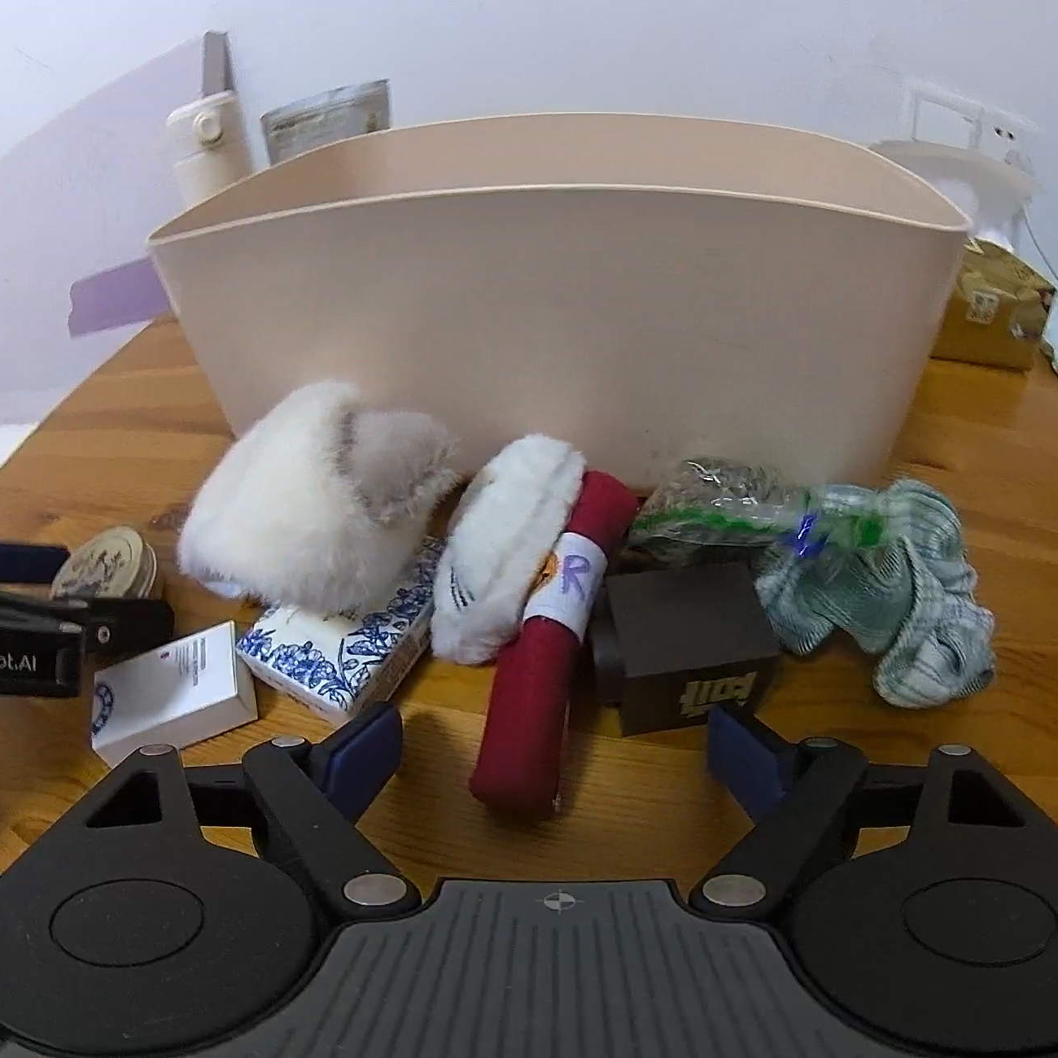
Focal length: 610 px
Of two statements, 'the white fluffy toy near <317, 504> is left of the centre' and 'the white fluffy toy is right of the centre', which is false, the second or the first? The second
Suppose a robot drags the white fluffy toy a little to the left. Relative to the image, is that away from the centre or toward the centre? Away from the centre
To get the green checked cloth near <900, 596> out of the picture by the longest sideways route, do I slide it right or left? Left
